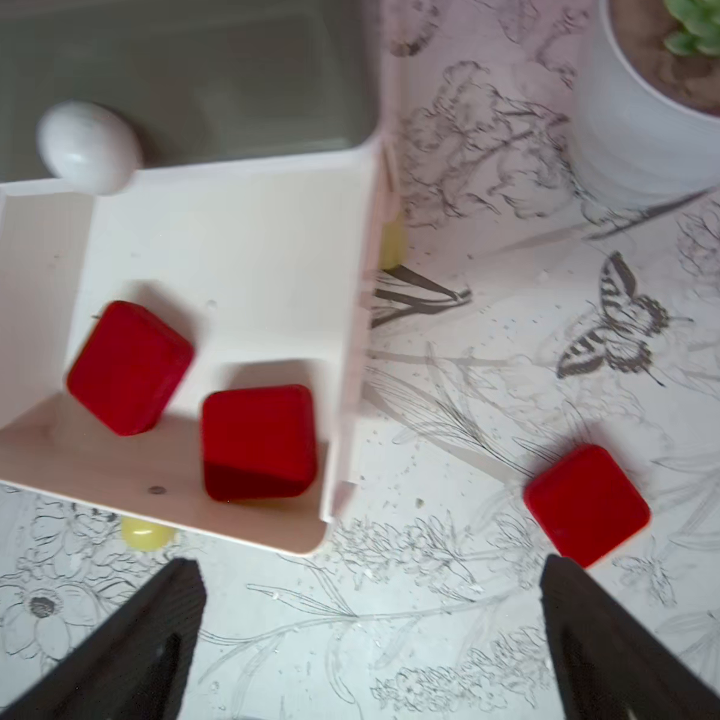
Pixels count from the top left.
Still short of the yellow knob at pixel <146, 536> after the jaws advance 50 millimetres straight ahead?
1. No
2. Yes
2.
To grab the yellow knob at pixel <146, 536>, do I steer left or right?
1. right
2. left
2.
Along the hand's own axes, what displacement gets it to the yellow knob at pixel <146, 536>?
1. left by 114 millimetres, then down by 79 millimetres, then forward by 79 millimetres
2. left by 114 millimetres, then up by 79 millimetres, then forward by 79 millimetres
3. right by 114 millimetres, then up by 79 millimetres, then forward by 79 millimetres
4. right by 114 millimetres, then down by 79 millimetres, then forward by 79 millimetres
1.
